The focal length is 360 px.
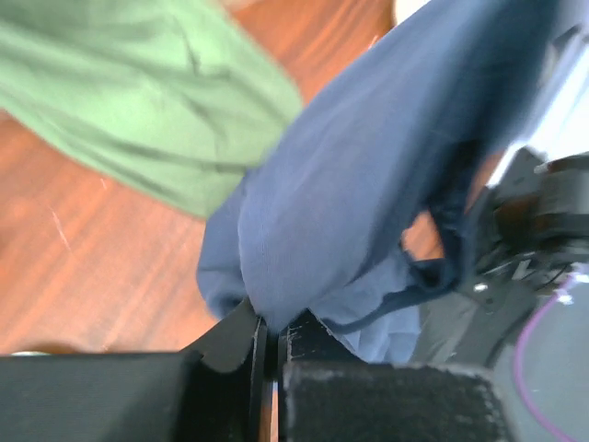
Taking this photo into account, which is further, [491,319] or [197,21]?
[491,319]

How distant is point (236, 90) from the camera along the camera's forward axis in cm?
34.0

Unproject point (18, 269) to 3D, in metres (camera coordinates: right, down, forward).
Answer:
(-0.262, 0.042, 0.330)

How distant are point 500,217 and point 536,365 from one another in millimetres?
173

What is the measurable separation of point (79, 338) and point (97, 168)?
0.161 meters

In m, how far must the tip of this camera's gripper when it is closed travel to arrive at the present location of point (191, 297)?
0.233

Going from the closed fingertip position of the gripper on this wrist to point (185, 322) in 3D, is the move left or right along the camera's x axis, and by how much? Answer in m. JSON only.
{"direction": "left", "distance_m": 0.104}

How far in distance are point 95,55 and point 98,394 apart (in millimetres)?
341

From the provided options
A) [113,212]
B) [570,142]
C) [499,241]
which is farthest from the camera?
[570,142]

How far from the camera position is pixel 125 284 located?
1.128 feet

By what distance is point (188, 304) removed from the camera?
35.2 cm

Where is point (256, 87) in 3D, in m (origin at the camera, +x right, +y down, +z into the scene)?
(-0.042, -0.129, 0.338)

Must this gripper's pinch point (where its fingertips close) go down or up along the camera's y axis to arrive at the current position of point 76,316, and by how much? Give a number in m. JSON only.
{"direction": "down", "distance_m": 0.062}

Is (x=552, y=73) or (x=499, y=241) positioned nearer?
(x=499, y=241)

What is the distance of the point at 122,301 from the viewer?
342 mm

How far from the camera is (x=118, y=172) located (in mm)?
343

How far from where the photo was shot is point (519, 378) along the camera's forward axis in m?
0.396

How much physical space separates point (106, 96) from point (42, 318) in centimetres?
21.1

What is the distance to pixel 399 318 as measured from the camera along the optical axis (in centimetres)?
33.2

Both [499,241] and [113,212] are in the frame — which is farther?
[499,241]

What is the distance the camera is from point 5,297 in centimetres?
32.5

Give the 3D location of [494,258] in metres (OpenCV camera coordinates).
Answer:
(0.217, 0.038, 0.398)

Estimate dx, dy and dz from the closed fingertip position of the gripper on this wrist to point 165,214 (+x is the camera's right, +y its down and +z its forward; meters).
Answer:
(-0.127, -0.034, 0.210)

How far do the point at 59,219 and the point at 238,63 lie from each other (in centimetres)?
22.8

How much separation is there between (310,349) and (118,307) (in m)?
0.322

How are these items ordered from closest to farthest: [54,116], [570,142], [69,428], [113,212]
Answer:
[69,428] → [54,116] → [113,212] → [570,142]

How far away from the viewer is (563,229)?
0.294 metres
